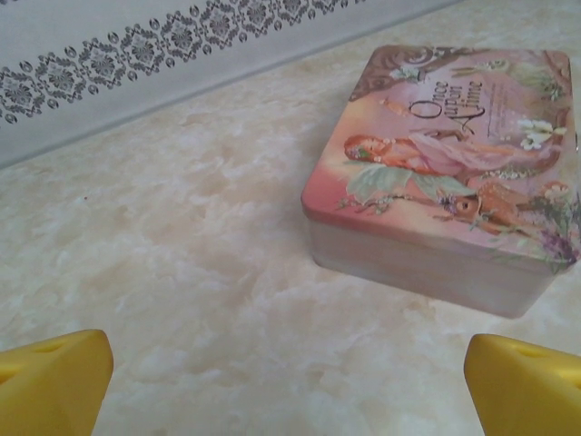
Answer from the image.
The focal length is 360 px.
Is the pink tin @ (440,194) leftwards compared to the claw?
No.
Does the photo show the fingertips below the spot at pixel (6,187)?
Yes.
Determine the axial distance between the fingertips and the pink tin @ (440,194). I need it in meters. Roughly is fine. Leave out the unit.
0.16
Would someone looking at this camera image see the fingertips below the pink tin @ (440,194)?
Yes.
